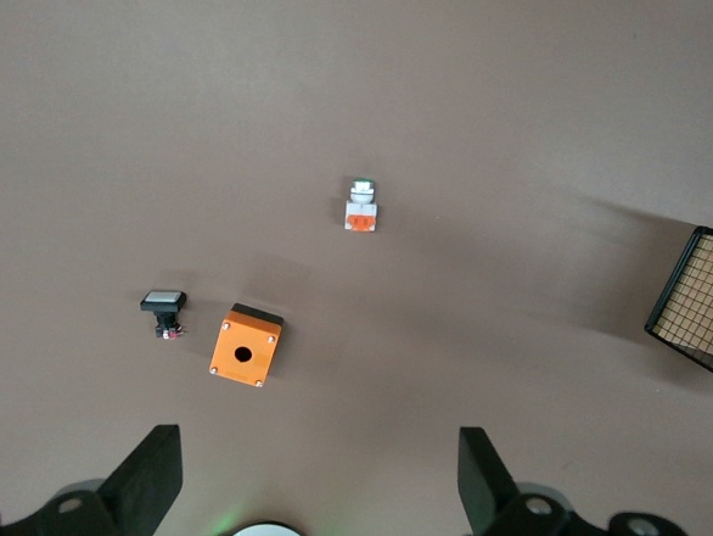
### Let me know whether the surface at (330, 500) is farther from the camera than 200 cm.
No.

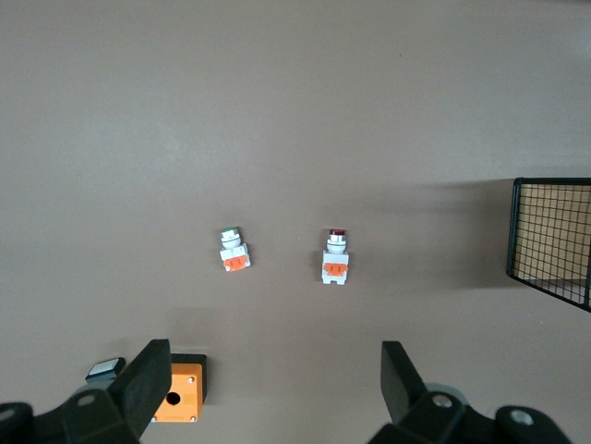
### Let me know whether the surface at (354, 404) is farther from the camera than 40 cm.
Yes.

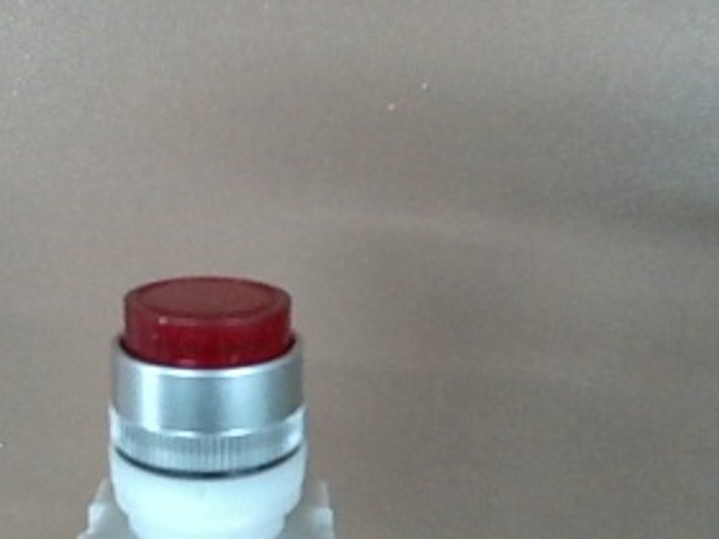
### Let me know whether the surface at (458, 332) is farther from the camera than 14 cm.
Yes.

